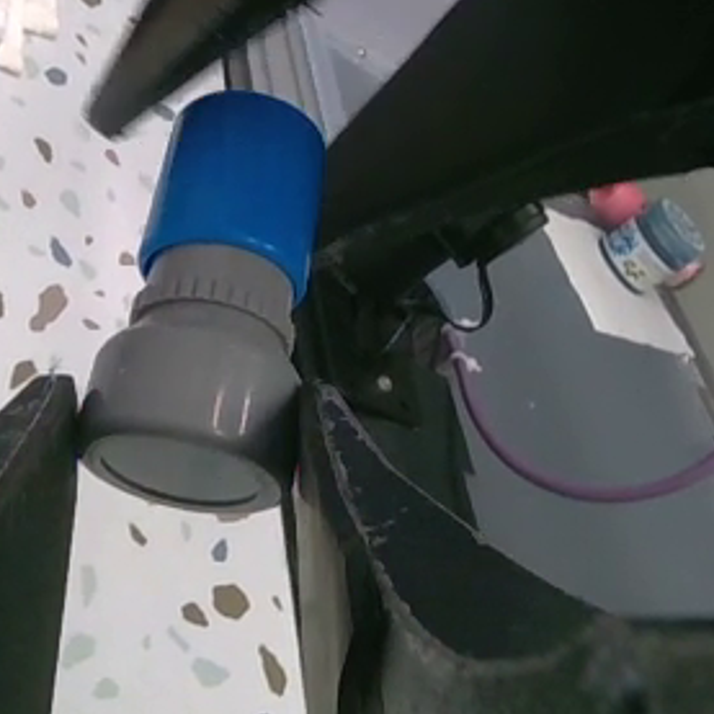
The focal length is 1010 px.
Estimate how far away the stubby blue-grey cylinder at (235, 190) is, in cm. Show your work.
Physical size ≈ 2.6 cm
Endpoints: (160, 176), (317, 206)
Size in pixels = sqrt((317 - 160)^2 + (206 - 176)^2) = 160 px
Depth = focal length * physical size / size in pixels = 1010 * 2.6 / 160 = 16.4 cm
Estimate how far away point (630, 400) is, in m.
0.787
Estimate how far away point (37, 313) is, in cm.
41.9
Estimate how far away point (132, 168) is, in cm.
52.5
